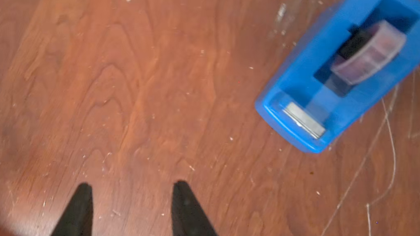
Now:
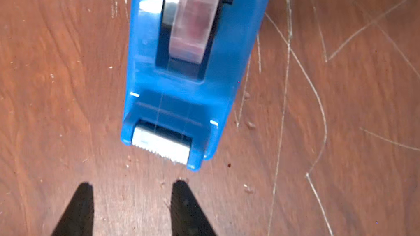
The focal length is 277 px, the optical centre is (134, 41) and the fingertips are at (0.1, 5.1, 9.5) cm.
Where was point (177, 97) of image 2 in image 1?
[316, 101]
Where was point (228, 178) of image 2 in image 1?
[307, 181]
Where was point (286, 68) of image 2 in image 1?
[379, 128]
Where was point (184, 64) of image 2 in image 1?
[335, 82]
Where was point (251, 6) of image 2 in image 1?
[399, 69]
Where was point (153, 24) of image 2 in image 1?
[329, 48]
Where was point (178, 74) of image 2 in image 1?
[326, 87]
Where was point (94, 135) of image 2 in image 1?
[215, 106]
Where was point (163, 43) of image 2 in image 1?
[329, 63]
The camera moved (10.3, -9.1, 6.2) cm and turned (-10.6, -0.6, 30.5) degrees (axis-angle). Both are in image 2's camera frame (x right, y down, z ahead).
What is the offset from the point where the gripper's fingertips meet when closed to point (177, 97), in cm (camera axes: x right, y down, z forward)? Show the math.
Match in image 1: (316, 101)
Lens distortion: small
Without the rotation = (316, 101) rotated by (10.6, 0.6, -30.5) degrees = (314, -51)
Disparity in y = -51 - 97 = -148 px
Pixels from centre = -51 - 41 = -92 px
Depth = (focal length * move down - pixels from centre * move ahead) / disparity = (277 * (-9.1) - (-92) * 6.2) / (-148) = (-2520.7 - (-570.4)) / (-148) = -1950.3 / (-148) = 13.2 cm
Right of the camera ~ 2.0 cm
Down from the camera ~ 2.5 cm
Offset = (right, down, depth) - fingertips = (2.0, 2.5, 13.2) - (0.1, 5.1, 9.5) = (1.9, -2.6, 3.7) cm
Between the fingers? no
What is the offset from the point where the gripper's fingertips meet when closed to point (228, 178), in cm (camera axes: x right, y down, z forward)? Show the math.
Match in image 1: (307, 181)
Lens distortion: small
Without the rotation = (307, 181) rotated by (10.6, 0.6, -30.5) degrees = (336, 23)
Disparity in y = 23 - 178 = -155 px
Pixels from centre = 23 - 41 = -18 px
Depth = (focal length * move down - pixels from centre * move ahead) / disparity = (277 * (-9.1) - (-18) * 6.2) / (-155) = (-2520.7 - (-111.6)) / (-155) = -2409.1 / (-155) = 15.5 cm
Right of the camera ~ 5.3 cm
Down from the camera ~ 7.1 cm
Offset = (right, down, depth) - fingertips = (5.3, 7.1, 15.5) - (0.1, 5.1, 9.5) = (5.2, 2.0, 6.0) cm
Between the fingers? no
